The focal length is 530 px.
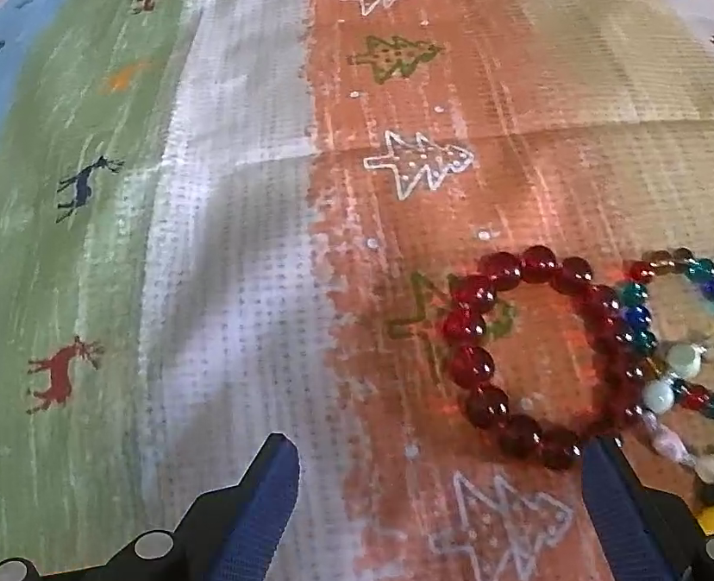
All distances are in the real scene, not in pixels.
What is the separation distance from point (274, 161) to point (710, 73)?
0.729 ft

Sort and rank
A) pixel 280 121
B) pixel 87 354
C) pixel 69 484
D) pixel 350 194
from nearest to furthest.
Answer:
pixel 69 484
pixel 87 354
pixel 350 194
pixel 280 121

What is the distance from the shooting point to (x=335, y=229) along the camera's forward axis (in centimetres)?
18.9

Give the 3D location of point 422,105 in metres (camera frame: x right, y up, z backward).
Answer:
(0.026, 0.079, -0.216)

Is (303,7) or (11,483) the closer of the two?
(11,483)

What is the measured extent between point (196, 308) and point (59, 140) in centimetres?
13.6

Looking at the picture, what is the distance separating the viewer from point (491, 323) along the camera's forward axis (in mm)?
170

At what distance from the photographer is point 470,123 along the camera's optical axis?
209mm

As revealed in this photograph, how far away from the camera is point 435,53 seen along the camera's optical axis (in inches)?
9.14

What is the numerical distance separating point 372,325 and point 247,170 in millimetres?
85

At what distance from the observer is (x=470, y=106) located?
0.21 meters

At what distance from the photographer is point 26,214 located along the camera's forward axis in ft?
0.68

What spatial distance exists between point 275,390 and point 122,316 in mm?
65

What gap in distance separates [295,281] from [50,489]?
114 millimetres

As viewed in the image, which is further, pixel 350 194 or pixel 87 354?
pixel 350 194

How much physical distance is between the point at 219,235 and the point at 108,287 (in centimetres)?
4.7

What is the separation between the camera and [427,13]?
0.818 ft

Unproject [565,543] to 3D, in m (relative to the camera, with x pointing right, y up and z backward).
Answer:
(0.058, -0.073, -0.132)

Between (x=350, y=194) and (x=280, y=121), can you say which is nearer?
(x=350, y=194)

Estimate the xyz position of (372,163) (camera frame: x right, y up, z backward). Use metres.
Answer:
(0.005, 0.049, -0.203)

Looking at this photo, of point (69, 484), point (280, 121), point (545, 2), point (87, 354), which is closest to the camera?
point (69, 484)

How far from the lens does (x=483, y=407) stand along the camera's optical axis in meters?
0.15

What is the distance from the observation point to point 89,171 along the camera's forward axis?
0.21 meters
